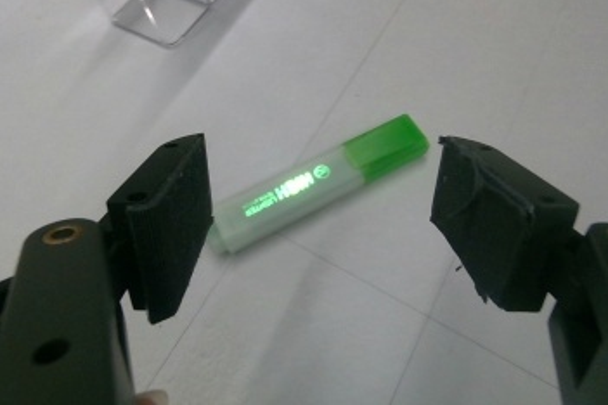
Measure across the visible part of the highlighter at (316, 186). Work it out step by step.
True span ≈ 2.3 cm
Endpoints: (305, 164), (325, 204)
Apparent span = sqrt((325 - 305)^2 + (204 - 164)^2) = 45 px
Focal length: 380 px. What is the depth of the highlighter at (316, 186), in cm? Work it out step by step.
Depth = focal length * true span / apparent span = 380 * 2.3 / 45 = 19.4 cm
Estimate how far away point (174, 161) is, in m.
0.094
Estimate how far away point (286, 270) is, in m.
0.182
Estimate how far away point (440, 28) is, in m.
0.236
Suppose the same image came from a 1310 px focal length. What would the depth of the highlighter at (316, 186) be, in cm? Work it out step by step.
Depth = focal length * true span / apparent span = 1310 * 2.3 / 45 = 67.0 cm
